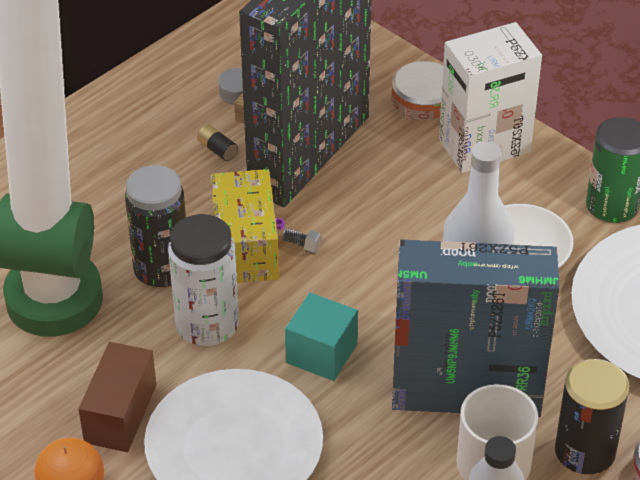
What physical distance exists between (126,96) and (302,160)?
29.6 centimetres

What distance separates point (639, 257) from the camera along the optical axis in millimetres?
2059

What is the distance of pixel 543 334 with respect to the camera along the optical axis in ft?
5.918

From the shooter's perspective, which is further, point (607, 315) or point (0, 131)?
point (0, 131)

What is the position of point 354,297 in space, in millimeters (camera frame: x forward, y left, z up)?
(2029, -41, -68)

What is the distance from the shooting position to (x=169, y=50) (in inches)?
92.15

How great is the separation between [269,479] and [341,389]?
0.150 m

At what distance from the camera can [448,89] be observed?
2133 millimetres

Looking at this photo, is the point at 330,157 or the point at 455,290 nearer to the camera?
the point at 455,290

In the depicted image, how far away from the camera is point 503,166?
2.181 m

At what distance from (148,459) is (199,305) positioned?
18.5 centimetres

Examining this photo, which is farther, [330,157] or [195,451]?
[330,157]

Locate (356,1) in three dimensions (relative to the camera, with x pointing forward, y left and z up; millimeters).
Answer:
(2070, -44, 286)

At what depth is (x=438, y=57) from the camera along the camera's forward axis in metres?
3.452

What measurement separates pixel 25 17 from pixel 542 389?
2.214 feet

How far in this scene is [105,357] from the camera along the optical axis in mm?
1888

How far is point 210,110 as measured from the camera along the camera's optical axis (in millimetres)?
2256
